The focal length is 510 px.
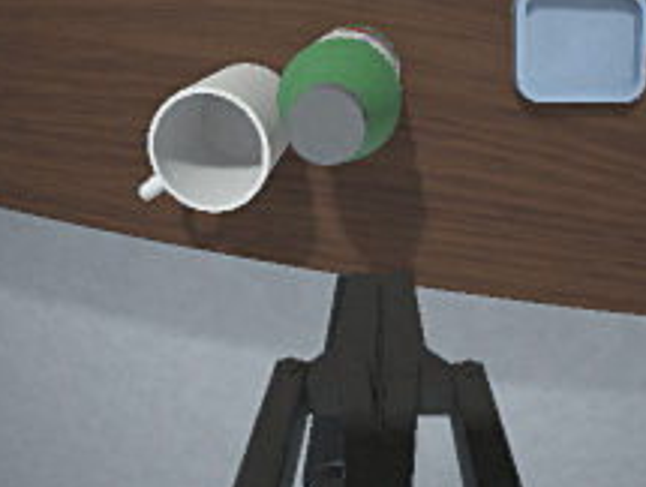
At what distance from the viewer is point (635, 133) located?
30.8cm

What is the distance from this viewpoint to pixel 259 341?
124.7 cm

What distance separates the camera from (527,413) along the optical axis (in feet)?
4.170

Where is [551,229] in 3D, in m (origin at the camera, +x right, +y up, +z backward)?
(0.169, 0.009, -0.352)

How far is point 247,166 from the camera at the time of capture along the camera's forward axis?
0.342 m

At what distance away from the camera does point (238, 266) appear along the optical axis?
114.9 centimetres

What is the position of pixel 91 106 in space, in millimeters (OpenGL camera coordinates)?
(-179, 100, -354)

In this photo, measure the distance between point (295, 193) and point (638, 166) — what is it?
254 millimetres

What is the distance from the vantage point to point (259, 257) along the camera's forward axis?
1.295ft

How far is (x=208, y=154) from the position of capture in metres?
0.338

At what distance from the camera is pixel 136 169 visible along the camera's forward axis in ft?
1.225
